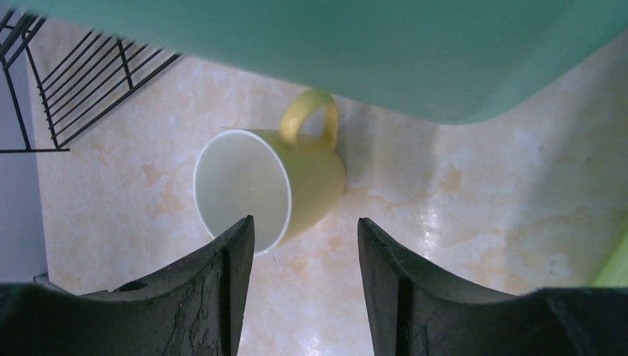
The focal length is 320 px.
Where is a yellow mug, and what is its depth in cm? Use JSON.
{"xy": [291, 181], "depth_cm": 17.9}
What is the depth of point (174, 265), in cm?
9.1
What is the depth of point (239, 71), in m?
0.32
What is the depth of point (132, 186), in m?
0.43
